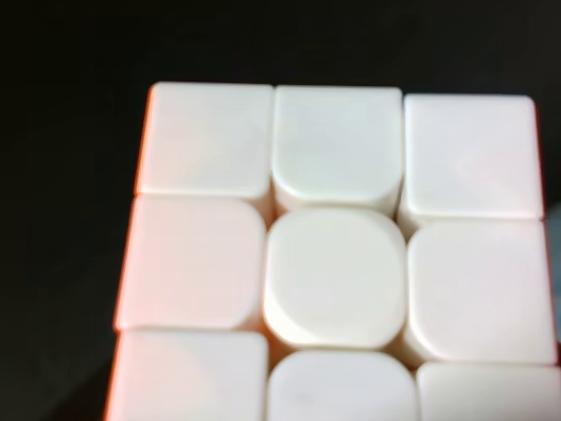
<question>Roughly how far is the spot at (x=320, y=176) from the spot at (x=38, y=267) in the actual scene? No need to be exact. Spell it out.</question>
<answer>thirty-four centimetres</answer>
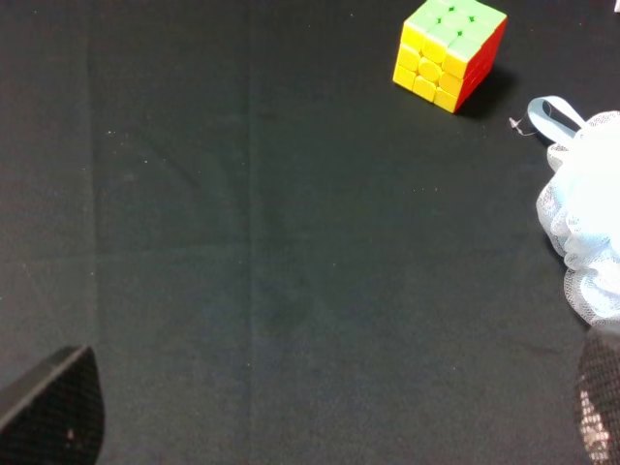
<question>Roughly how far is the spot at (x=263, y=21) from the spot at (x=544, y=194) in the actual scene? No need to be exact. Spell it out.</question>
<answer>twenty-eight centimetres</answer>
